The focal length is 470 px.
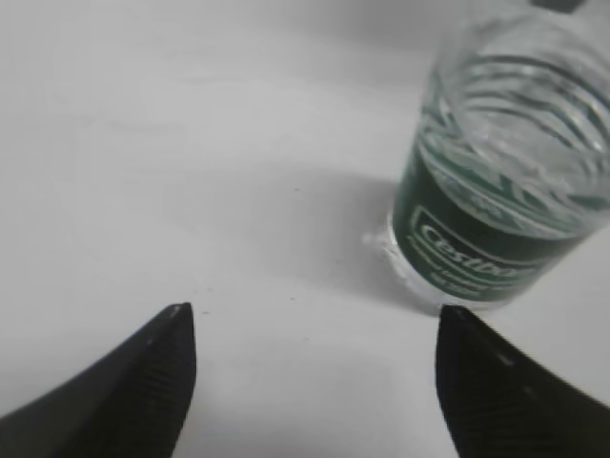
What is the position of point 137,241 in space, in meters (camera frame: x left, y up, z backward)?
(0.069, -0.011, -0.190)

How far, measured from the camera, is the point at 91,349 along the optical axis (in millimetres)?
168

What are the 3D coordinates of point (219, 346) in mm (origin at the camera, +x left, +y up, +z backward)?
(32, -48, -172)

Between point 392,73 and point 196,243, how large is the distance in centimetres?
13.2

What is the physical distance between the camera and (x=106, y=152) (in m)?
0.21

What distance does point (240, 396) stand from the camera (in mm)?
162

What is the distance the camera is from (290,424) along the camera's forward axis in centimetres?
15.8

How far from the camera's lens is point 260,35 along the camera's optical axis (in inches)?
9.69

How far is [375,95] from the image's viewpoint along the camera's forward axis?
23.4 cm

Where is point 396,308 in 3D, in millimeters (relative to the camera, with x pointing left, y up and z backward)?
(-34, -36, -183)

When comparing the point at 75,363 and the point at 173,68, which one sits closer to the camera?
the point at 75,363

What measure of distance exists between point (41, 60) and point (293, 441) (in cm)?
20.7

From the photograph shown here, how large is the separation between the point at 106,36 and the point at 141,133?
0.213 ft

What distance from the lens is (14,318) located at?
17.2 centimetres

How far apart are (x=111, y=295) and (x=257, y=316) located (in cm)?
5.6

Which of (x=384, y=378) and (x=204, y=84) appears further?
(x=204, y=84)

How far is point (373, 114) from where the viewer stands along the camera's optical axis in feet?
0.75

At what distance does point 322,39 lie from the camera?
0.25m

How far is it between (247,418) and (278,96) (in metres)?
0.14

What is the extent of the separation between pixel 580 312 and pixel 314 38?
178mm
